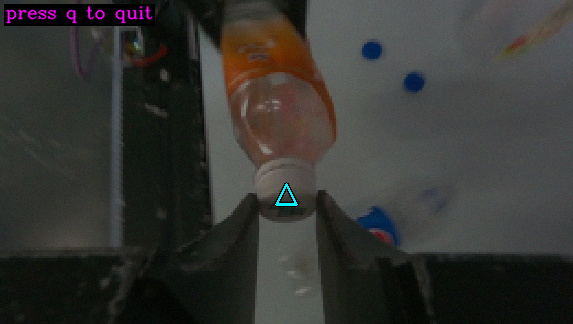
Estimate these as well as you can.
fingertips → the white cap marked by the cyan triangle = 2 cm
